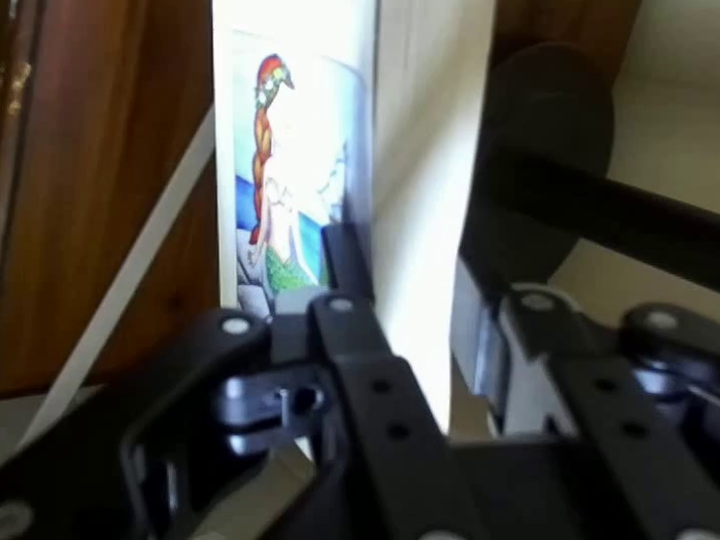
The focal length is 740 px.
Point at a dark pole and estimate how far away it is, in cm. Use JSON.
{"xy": [688, 238], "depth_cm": 31.1}
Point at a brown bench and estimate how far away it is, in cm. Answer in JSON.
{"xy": [104, 118], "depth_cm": 27.8}
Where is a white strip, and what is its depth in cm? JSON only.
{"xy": [134, 259], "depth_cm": 30.0}
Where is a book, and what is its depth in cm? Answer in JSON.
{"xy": [295, 127], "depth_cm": 16.9}
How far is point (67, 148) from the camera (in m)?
0.273
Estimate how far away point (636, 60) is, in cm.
47.2
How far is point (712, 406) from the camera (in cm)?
10.9
